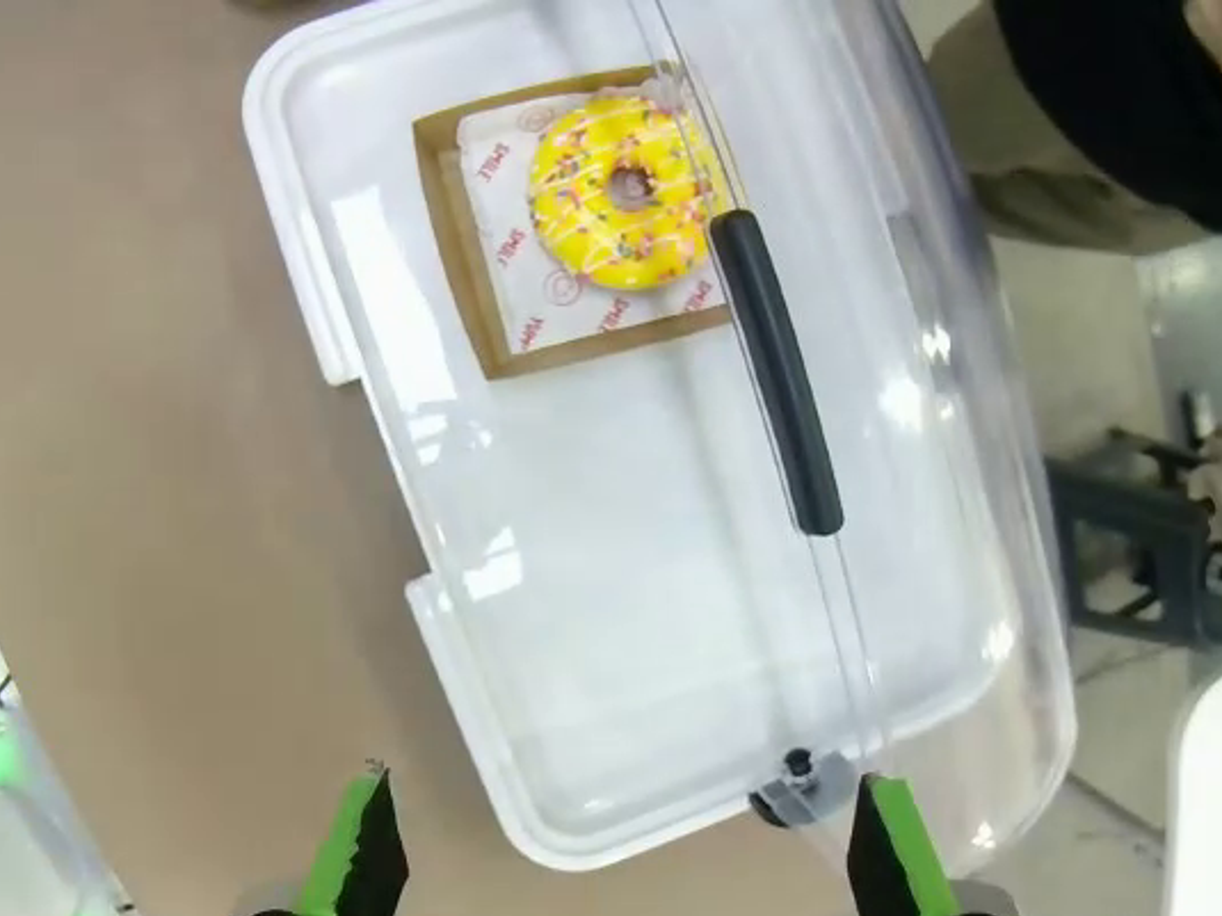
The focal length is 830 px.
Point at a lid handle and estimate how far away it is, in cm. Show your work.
Pixel: (754, 286)
Endpoints: (730, 210), (828, 534)
Apparent size = √((828 - 730)² + (534 - 210)²) = 338 px
True size ≈ 9.3 cm
Depth = focal length · true size / apparent size = 830 · 9.3 / 338 = 22.8 cm
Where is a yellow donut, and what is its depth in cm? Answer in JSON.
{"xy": [617, 147], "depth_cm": 34.9}
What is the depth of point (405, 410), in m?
0.385
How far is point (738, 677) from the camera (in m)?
0.435
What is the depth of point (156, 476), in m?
0.379
